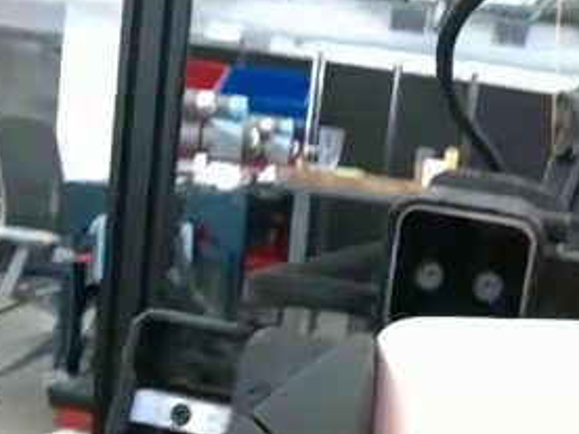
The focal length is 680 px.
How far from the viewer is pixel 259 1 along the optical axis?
4288 millimetres

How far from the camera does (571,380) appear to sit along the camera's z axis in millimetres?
89

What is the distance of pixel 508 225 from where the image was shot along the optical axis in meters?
0.188

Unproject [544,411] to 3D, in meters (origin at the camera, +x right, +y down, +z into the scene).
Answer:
(0.035, 0.027, 0.087)

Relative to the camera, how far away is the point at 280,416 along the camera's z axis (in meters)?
0.078

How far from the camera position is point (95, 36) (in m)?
4.153

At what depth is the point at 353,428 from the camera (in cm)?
7.6

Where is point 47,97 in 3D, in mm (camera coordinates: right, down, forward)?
(-1448, -730, 4577)

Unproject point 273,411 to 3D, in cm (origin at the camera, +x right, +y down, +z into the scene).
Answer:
(-0.2, 2.3, 8.0)

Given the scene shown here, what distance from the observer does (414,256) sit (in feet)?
0.648

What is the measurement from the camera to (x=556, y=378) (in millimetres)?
89

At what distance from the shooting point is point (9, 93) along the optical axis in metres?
4.533
